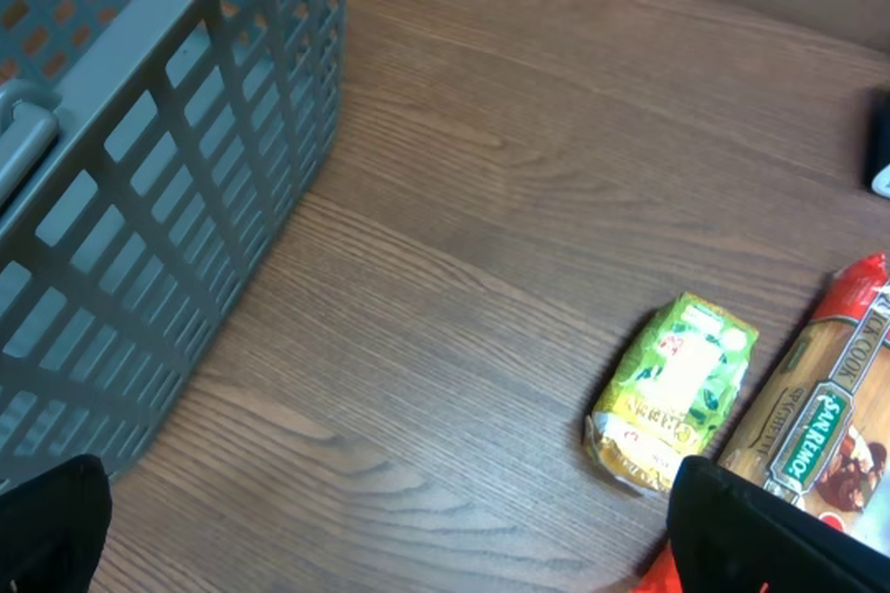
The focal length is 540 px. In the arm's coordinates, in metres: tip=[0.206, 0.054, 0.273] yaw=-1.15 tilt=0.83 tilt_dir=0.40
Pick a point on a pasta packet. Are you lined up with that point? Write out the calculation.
Pasta packet: pixel (665, 404)
Going straight down, the gripper lands at: (366, 502)
Offset right in the picture ≈ 0.194 m
Offset up in the picture ≈ 0.060 m
Picture right, in the arm's axes = (cos(yaw), sin(yaw)) = (cos(-1.15), sin(-1.15)) = (0.408, -0.913)
Picture up, in the arm's axes = (-sin(yaw), cos(yaw)) = (0.913, 0.408)
Move = offset right × picture right + offset up × picture up = 0.194 × (0.408, -0.913) + 0.060 × (0.913, 0.408) = (0.134, -0.153) m
Target = tip + move = (0.206, 0.054) + (0.134, -0.153) = (0.340, -0.099) m
Distance to move = √(0.134² + (-0.153)²) = 0.203 m
Lined up (within 0.02 m)? 0.203 ≥ 0.02, so no
